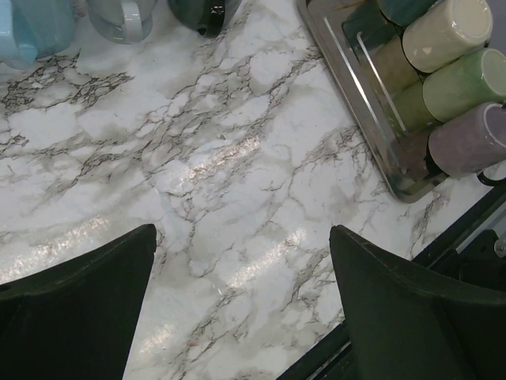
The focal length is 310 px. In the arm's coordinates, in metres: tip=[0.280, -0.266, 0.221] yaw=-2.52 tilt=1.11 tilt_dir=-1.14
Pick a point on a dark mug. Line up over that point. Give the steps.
Dark mug: at (206, 16)
Where the gripper would land: (181, 245)
Offset right in the image ≈ 0.003 m
Offset up in the image ≈ 0.226 m
Image right, in the arm's axes = (cos(yaw), sin(yaw)) = (cos(-2.52), sin(-2.52)) = (-0.813, -0.582)
Image up, in the arm's axes = (-sin(yaw), cos(yaw)) = (0.582, -0.813)
Move = offset right × image right + offset up × image up = 0.003 × (-0.813, -0.582) + 0.226 × (0.582, -0.813) = (0.129, -0.185) m
Goal = tip + move = (0.280, -0.266) + (0.129, -0.185) = (0.409, -0.451) m
Distance to move = √(0.129² + (-0.185)²) = 0.226 m
Lined up before moving (within 0.02 m)? 0.226 ≥ 0.02, so no
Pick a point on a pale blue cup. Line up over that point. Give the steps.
Pale blue cup: at (37, 28)
Where the gripper would land: (181, 245)
Offset right in the image ≈ -0.137 m
Offset up in the image ≈ 0.176 m
Image right, in the arm's axes = (cos(yaw), sin(yaw)) = (cos(-2.52), sin(-2.52)) = (-0.813, -0.582)
Image up, in the arm's axes = (-sin(yaw), cos(yaw)) = (0.582, -0.813)
Move = offset right × image right + offset up × image up = -0.137 × (-0.813, -0.582) + 0.176 × (0.582, -0.813) = (0.214, -0.063) m
Goal = tip + move = (0.280, -0.266) + (0.214, -0.063) = (0.494, -0.329) m
Distance to move = √(0.214² + (-0.063)²) = 0.223 m
Lined up before moving (within 0.02 m)? 0.223 ≥ 0.02, so no
